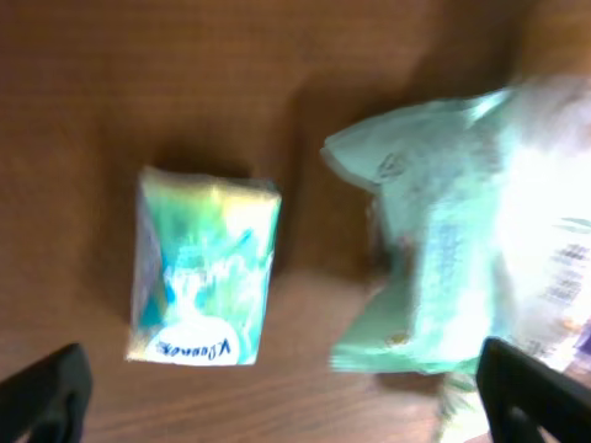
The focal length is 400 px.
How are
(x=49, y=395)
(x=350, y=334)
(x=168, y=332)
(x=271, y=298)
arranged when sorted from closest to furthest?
(x=49, y=395), (x=168, y=332), (x=350, y=334), (x=271, y=298)

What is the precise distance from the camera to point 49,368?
78 mm

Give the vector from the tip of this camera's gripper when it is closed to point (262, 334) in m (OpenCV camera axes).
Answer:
(-0.013, 0.021, 0.100)

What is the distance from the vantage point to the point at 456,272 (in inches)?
5.90

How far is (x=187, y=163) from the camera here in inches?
6.68

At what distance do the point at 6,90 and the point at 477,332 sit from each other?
205mm

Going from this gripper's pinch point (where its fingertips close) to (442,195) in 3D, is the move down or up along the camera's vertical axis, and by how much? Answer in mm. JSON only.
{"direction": "up", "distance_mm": 44}

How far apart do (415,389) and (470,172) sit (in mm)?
131

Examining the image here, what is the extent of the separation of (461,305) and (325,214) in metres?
0.070

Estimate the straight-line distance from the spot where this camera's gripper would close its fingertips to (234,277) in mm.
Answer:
60

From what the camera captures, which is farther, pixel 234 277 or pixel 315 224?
pixel 315 224

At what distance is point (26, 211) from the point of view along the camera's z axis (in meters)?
0.159

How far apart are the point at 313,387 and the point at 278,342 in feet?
0.108

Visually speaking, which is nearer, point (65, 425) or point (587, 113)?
point (65, 425)

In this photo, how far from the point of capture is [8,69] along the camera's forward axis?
148 mm

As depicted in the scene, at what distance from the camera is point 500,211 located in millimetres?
156

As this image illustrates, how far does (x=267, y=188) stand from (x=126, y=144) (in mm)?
62

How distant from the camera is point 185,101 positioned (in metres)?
0.164

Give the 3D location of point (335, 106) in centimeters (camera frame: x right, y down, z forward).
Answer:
(1.8, -5.1, 17.9)

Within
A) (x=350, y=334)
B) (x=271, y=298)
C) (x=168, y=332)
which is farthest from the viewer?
(x=271, y=298)

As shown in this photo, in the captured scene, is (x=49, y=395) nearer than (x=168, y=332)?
Yes

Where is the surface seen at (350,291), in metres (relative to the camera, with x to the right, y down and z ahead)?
(0.027, 0.035, 0.200)

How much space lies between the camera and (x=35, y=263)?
164 mm

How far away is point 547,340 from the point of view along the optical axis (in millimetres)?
178

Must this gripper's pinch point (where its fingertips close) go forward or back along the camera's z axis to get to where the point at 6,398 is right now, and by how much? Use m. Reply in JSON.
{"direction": "back", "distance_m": 0.028}

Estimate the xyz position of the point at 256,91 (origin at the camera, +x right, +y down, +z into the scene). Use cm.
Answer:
(-1.7, -5.5, 17.0)

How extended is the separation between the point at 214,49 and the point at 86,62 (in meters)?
0.050
